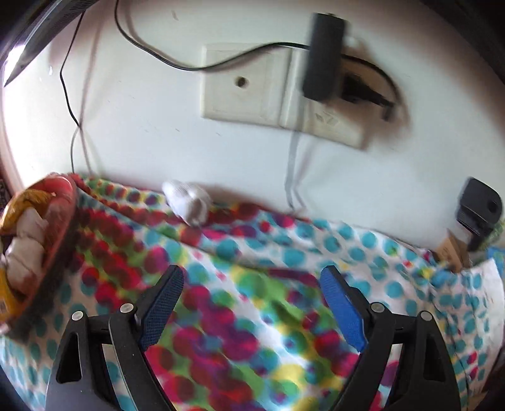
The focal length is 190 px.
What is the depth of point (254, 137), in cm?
20.7
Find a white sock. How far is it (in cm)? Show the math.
Location: (189, 200)
Edges: (175, 214), (198, 185)
Apparent span = √((198 − 175)² + (214 − 185)²) = 37 px
Real span ≈ 4.1 cm
Depth = focal length × real span ÷ apparent span = 190 × 4.1 ÷ 37 = 21.1 cm
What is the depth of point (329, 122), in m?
0.175
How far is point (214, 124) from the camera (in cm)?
20.4
